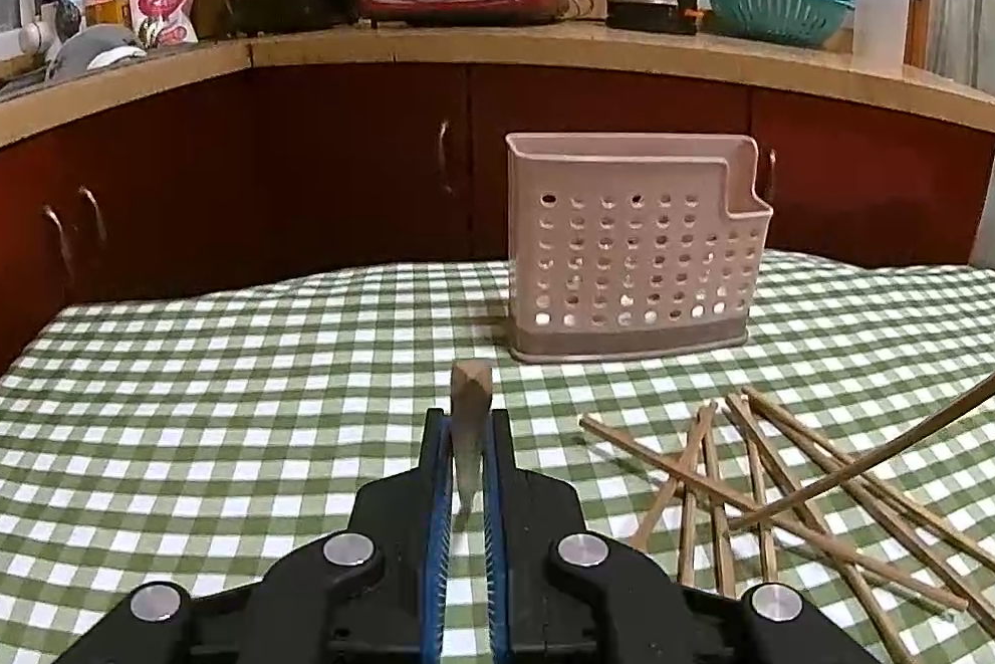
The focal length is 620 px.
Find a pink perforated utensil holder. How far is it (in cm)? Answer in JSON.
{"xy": [630, 249], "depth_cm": 38.9}
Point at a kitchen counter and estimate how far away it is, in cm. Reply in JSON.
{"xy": [569, 51], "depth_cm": 72.3}
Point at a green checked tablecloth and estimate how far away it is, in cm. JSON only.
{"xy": [188, 433], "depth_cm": 34.9}
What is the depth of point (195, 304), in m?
0.497
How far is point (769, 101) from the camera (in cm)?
67.9
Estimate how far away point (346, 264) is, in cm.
98.7
